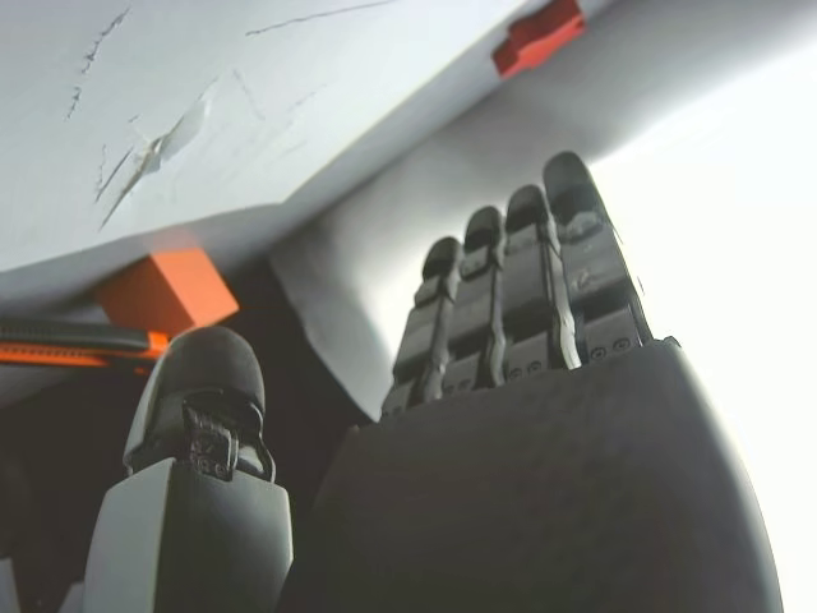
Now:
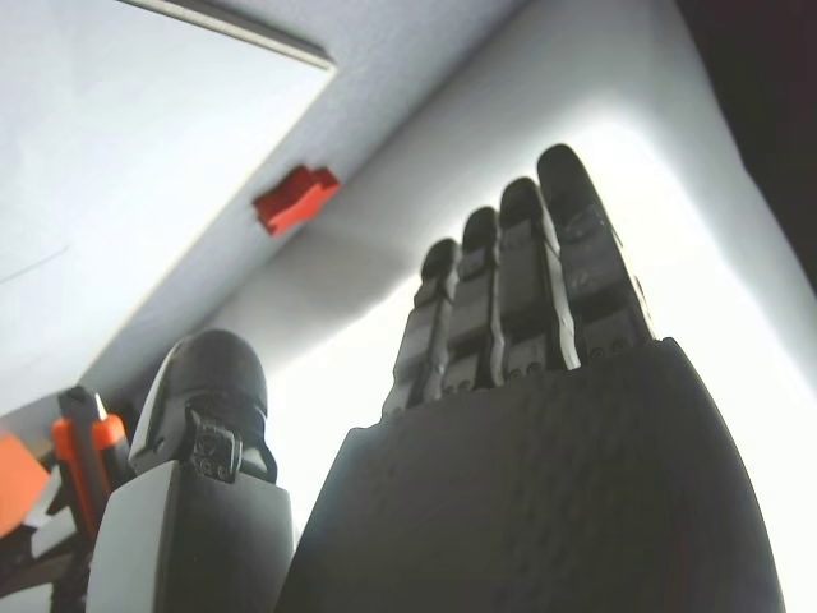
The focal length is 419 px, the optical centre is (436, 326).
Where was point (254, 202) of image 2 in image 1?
[512, 26]
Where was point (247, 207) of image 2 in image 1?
[503, 30]
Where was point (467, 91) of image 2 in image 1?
out of view
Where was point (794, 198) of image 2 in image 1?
out of view
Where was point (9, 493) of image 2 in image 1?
[204, 296]
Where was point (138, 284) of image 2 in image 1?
[401, 87]
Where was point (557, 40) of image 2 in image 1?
out of view
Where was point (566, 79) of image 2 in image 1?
out of view
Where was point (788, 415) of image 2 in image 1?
out of view
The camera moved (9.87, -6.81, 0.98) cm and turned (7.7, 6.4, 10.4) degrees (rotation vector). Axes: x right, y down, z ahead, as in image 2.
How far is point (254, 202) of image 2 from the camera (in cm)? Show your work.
Match in image 1: (512, 26)
Lens distortion: small
Corrected for the turn = (512, 26) rotated by (-7.7, -6.4, -10.4) degrees = (415, 102)
Parallax in x = 415 - 254 = 161 px
Pixels from centre = 415 - 436 = -21 px
Depth = (focal length * move right - pixels from centre * move ahead) / parallax = (419 * 9.87 - (-21) * 0.98) / 161 = (4135.53 - (-20.58)) / 161 = 4156.11 / 161 = 25.8 cm
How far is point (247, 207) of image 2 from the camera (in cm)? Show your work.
Match in image 1: (503, 30)
Lens distortion: small
Corrected for the turn = (503, 30) rotated by (-7.7, -6.4, -10.4) degrees = (407, 106)
Parallax in x = 407 - 247 = 160 px
Pixels from centre = 407 - 436 = -29 px
Depth = (focal length * move right - pixels from centre * move ahead) / parallax = (419 * 9.87 - (-29) * 0.98) / 160 = (4135.53 - (-28.42)) / 160 = 4163.95 / 160 = 26.0 cm
